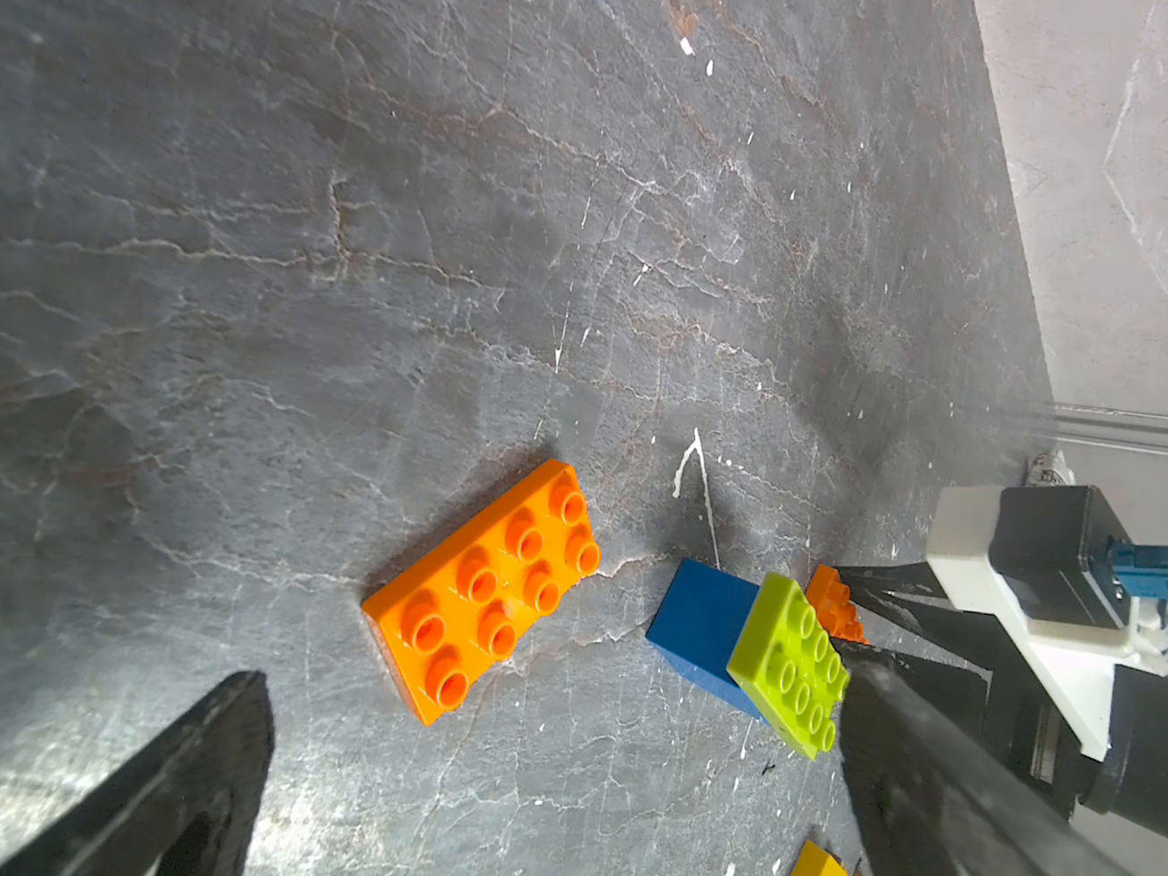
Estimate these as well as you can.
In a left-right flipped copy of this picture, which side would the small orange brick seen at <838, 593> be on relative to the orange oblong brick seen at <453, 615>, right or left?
left
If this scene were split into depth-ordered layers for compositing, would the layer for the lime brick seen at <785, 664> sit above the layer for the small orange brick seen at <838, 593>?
yes
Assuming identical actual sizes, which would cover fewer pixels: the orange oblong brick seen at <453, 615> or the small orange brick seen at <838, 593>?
the small orange brick
